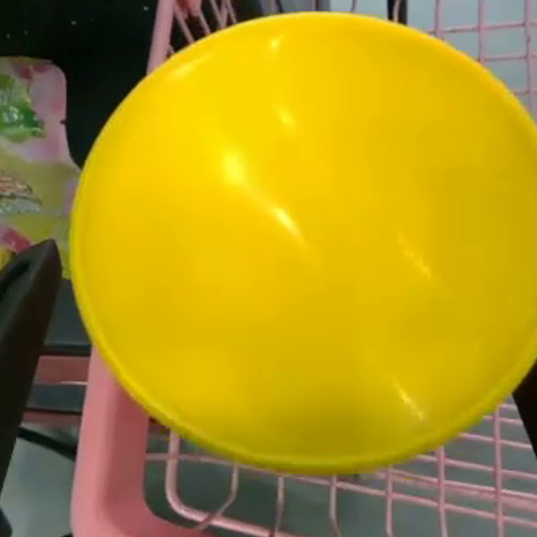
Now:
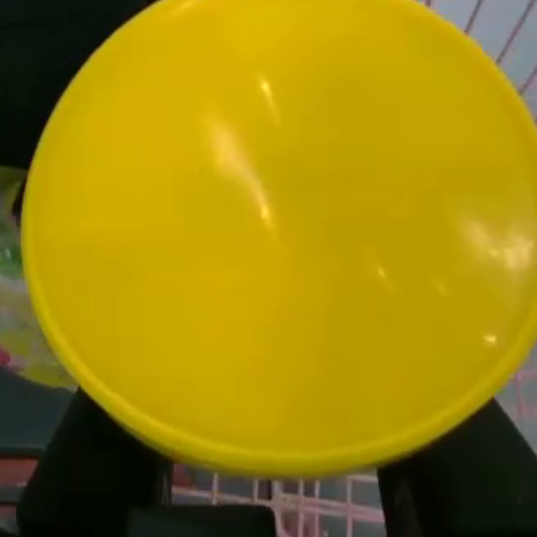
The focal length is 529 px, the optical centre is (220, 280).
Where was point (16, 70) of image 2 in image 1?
out of view
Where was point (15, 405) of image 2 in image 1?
hidden
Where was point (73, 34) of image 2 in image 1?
out of view
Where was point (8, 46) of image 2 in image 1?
out of view
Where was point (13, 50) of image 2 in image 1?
out of view
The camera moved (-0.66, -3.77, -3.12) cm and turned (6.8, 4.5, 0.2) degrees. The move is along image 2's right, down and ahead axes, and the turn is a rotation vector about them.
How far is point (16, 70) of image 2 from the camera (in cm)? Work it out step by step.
Same point in image 1: out of view, so can't triangulate
Estimated depth ≈ 43.5 cm
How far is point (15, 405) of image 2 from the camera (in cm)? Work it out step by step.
Same point in image 1: hidden, so can't triangulate
Estimated depth ≈ 46.3 cm
